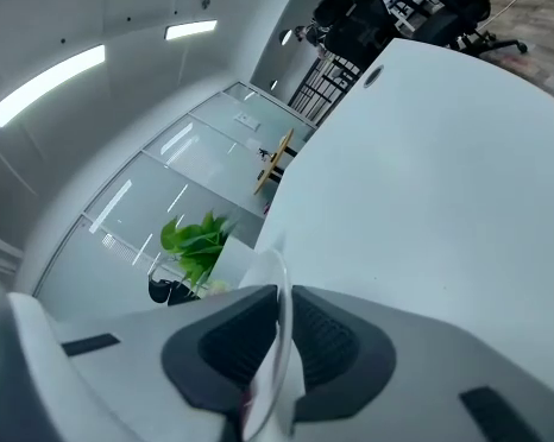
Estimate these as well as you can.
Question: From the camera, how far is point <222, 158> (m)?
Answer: 2.615 m.

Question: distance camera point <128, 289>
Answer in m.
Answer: 1.613 m.

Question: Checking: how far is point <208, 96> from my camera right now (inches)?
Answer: 113.2 in.

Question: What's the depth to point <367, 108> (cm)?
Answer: 26.7 cm.

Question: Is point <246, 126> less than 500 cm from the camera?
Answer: Yes.

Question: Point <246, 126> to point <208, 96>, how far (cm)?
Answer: 99.4 cm.

